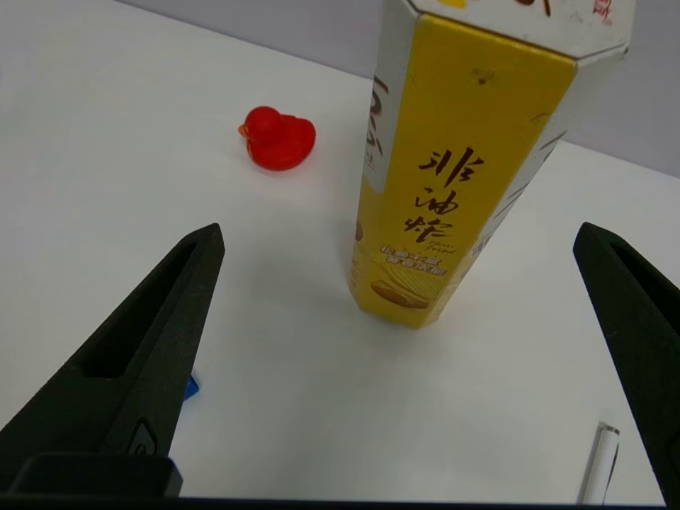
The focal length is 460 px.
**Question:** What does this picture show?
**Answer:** It shows a tall yellow and white box and a red toy duck on a white table, seen from a gripper's camera.

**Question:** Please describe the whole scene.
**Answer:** A tall yellow and white box with Chinese writing stands on a white table, with a small red toy duck to its left. Two black gripper fingers reach in from the sides, with a bit of something blue showing by the left one. A thin white stick-like object lies near the right one.

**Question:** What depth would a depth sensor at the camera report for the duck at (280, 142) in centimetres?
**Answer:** About 33.1 centimetres from the camera.

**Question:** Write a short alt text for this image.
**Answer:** Items on a white table seen between two black gripper fingers.

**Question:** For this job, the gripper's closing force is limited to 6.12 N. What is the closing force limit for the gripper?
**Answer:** 6.12 N

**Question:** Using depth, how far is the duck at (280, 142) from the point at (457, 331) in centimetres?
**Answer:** About 18.0 centimetres, straight-line.

